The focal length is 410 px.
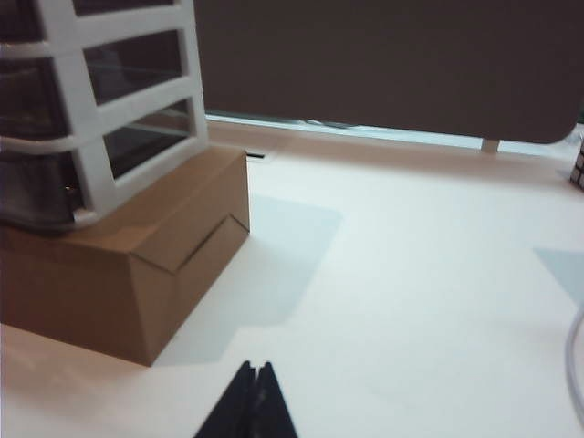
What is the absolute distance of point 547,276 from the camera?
0.373 m

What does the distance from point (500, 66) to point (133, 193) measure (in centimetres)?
49.3

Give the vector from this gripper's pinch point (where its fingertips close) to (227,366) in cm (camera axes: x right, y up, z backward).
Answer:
(-3.8, -6.3, -18.4)

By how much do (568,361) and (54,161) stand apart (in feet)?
1.159

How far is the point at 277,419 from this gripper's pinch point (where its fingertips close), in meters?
0.018

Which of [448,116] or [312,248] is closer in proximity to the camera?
[312,248]

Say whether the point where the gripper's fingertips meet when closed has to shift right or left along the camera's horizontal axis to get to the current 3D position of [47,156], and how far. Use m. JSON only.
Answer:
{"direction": "left", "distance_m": 0.127}

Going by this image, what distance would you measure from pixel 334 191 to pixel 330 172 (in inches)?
2.04

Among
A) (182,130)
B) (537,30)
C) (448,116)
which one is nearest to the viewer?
(182,130)

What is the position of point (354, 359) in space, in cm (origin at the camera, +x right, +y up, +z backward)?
(4.0, -9.8, -28.7)

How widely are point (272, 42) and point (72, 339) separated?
48.6 centimetres

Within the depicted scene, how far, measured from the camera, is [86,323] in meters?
0.275

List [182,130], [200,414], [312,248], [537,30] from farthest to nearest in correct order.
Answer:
[537,30]
[312,248]
[182,130]
[200,414]

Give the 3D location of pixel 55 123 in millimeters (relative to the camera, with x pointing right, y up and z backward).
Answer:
(-130, 50, -224)

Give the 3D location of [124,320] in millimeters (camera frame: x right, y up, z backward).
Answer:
(-109, -65, -263)

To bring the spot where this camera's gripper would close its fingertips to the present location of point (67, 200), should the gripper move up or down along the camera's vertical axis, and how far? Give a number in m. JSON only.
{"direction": "up", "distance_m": 0.047}

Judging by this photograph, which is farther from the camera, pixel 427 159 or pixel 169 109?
pixel 427 159

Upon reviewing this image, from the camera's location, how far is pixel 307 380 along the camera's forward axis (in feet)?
0.890

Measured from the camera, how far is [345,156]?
1.957 ft

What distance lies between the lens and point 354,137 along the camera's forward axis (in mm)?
671

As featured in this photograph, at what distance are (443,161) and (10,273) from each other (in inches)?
20.55

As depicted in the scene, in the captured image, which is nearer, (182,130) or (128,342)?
(128,342)

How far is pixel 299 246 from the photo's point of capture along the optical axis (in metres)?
0.401

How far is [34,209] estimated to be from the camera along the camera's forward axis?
0.770ft

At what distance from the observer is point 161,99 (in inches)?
11.89

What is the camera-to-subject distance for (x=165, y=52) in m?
0.306

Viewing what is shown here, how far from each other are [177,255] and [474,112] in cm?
48.0
